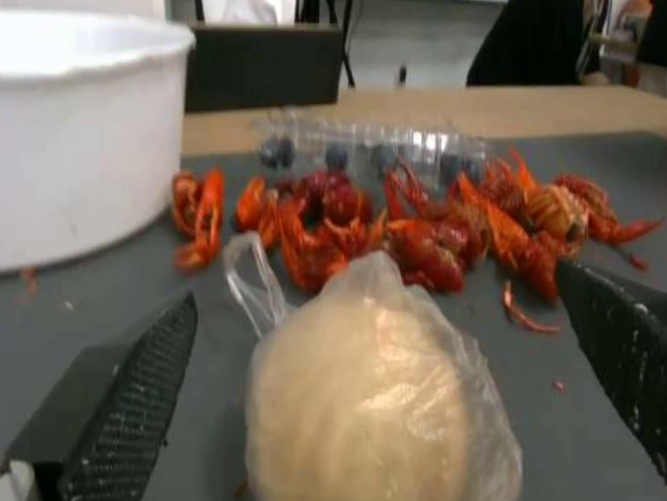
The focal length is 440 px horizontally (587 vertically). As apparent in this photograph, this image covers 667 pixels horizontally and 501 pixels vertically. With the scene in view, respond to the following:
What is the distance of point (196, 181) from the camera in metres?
0.287

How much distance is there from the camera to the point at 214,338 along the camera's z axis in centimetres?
22.4

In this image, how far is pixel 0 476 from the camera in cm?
6.4

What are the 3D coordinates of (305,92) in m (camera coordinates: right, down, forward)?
(-0.038, -0.159, 0.590)

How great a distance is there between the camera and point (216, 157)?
0.415m

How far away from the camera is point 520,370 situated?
218 millimetres

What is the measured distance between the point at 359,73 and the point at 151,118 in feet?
8.556

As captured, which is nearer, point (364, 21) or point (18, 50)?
point (18, 50)

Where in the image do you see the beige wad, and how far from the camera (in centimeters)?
(376,426), 12.7 centimeters

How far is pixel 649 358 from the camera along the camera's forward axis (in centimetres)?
8.5

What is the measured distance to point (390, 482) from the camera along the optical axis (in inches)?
4.83

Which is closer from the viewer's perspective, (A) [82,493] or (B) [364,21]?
(A) [82,493]

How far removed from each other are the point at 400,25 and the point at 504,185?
2604 mm

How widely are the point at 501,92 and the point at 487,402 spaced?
695 millimetres

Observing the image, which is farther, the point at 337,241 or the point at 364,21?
the point at 364,21

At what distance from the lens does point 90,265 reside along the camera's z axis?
26.6 centimetres

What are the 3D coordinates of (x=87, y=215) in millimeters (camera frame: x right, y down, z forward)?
(-146, -16, 259)

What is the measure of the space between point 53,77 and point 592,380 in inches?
11.26
